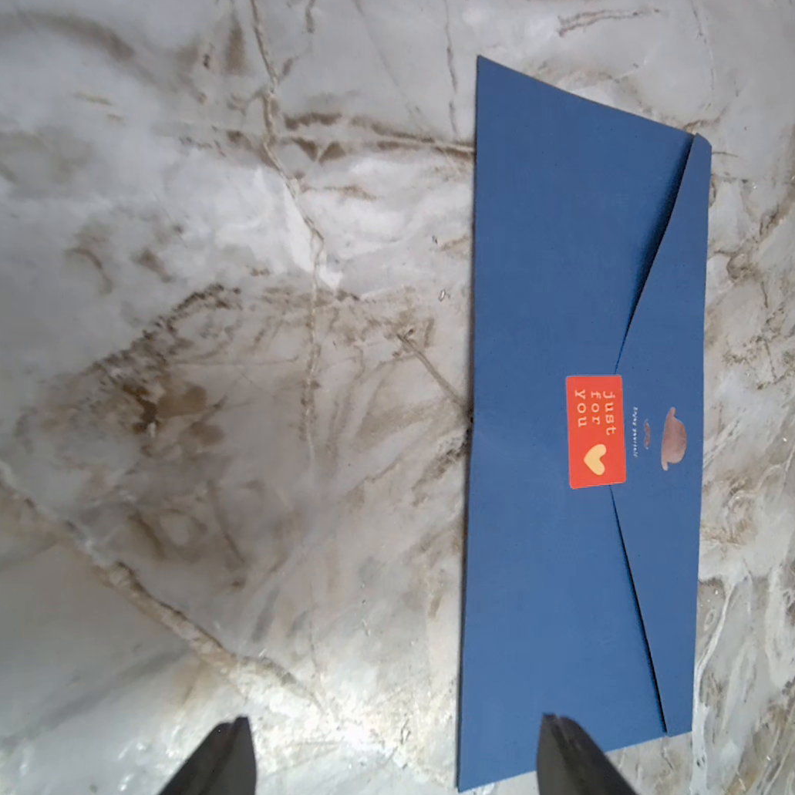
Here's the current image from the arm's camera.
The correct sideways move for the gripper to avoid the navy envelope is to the left.
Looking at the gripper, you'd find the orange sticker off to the right in this shot.
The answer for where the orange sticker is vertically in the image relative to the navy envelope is down.
